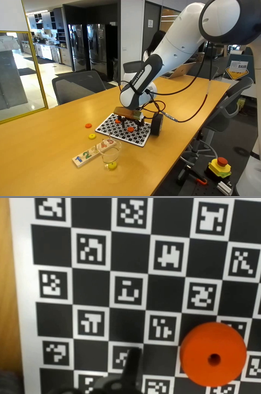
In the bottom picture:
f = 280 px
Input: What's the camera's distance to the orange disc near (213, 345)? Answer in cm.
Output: around 14.9 cm
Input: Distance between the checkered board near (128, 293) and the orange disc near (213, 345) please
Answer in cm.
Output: around 5.3 cm
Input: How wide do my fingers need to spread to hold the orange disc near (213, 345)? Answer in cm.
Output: around 3.7 cm
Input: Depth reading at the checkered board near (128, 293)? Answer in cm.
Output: around 14.9 cm
